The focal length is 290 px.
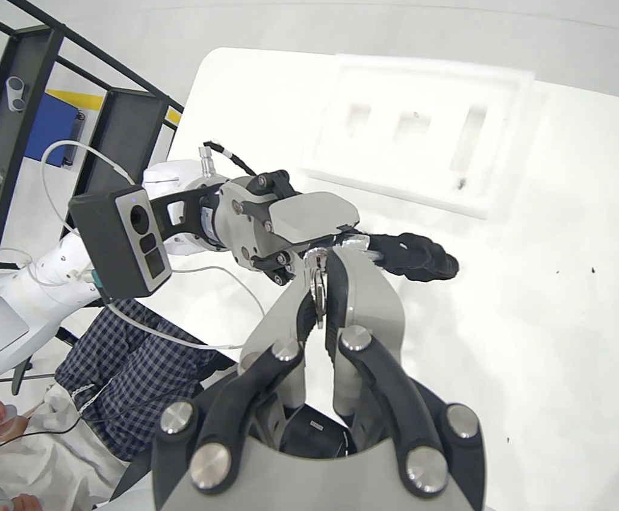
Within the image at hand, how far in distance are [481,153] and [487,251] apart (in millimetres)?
140

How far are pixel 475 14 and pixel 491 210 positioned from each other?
3.693ft

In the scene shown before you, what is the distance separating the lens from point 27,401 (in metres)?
1.48

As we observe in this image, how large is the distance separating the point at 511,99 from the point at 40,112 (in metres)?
2.10

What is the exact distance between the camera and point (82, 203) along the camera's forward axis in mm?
169

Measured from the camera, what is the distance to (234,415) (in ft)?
0.21

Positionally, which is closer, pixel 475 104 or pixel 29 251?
pixel 475 104

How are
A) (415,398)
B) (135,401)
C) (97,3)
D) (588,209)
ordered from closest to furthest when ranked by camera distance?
1. (415,398)
2. (588,209)
3. (135,401)
4. (97,3)

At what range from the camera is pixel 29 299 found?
0.30 m

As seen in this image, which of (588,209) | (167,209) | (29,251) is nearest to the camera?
(167,209)

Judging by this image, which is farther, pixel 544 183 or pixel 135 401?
pixel 135 401

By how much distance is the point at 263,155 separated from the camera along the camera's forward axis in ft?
1.87

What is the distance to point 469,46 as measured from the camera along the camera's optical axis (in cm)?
103.2

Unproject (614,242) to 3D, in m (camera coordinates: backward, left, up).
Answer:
(-0.336, -0.409, 0.019)

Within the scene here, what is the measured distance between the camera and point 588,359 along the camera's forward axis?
13.12 inches

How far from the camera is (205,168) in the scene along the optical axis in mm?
290

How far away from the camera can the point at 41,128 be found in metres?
1.54

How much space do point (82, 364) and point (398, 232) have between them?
854 mm

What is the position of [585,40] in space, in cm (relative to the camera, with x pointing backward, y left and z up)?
(-85.8, -94.6, 75.1)

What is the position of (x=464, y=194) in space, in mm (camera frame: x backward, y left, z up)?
(-391, -217, 86)

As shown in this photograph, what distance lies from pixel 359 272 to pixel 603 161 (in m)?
0.48

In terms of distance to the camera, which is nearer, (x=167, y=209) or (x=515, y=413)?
(x=167, y=209)

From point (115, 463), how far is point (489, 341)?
0.87 meters
